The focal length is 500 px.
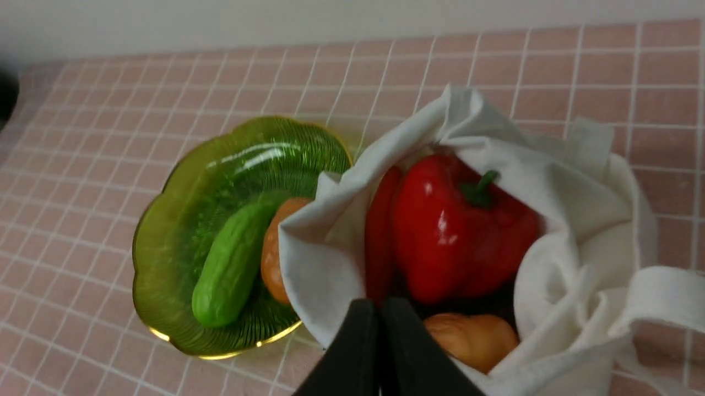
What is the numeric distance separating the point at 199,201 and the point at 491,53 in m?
0.343

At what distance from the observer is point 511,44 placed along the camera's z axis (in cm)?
48.6

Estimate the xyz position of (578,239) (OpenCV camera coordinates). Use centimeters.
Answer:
(11.9, 1.8, 27.7)

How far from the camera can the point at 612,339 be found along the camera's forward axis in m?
0.232

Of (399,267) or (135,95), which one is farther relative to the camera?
(135,95)

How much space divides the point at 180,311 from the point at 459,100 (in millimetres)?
335

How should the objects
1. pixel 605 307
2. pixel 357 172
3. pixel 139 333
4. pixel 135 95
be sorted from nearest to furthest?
pixel 605 307 → pixel 357 172 → pixel 139 333 → pixel 135 95

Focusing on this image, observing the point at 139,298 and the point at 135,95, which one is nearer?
the point at 139,298

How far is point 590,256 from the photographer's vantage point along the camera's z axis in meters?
0.269

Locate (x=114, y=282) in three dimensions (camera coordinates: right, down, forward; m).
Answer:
(-0.276, 0.084, 0.557)

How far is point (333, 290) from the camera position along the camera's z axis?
0.304 meters

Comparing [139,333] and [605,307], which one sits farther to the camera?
[139,333]

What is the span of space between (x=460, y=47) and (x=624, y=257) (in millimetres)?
312

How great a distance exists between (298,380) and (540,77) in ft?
1.123

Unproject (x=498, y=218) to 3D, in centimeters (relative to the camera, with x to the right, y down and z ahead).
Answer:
(7.7, 0.7, 28.3)

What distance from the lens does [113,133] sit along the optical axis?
0.691 meters

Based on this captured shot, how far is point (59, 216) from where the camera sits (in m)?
0.654

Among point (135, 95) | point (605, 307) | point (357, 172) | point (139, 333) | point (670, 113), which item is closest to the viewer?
point (605, 307)

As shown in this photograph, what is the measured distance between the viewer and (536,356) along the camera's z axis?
0.247 meters

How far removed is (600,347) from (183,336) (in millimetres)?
347

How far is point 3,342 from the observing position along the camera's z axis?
0.589 m

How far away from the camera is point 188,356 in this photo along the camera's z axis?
0.473 m

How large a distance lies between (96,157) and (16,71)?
39.4cm
